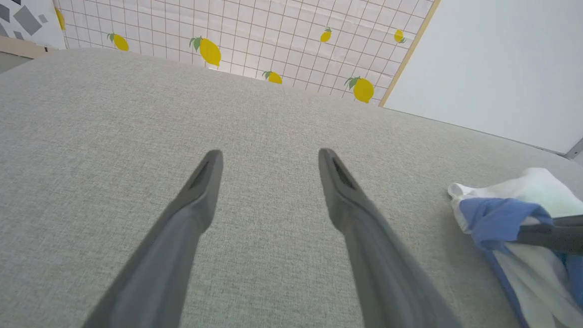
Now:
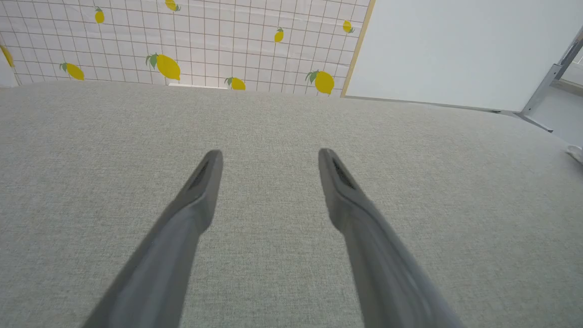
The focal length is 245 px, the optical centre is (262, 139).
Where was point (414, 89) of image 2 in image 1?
[455, 111]
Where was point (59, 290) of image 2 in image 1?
[104, 260]
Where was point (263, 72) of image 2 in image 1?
[303, 70]
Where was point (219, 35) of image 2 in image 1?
[266, 27]
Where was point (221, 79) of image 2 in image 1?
[259, 72]
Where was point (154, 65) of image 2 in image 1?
[197, 48]
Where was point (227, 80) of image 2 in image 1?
[265, 73]
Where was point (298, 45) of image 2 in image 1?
[344, 48]
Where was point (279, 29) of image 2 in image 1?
[328, 29]
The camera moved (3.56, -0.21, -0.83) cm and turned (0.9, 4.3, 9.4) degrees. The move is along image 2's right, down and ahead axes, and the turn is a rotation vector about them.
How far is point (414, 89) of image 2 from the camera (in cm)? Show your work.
Same point in image 1: (455, 111)
Lens distortion: small
With the camera's turn undone = (455, 111) rotated by (-0.9, -4.3, -9.4) degrees = (420, 88)
Parallax in x = 420 − 414 = 6 px, too small to triangulate
Depth by eye ≈ 119.0 cm
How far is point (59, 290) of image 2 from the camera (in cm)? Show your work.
Same point in image 1: (104, 260)
Lens distortion: too large to triangulate
Depth by eye ≈ 15.3 cm
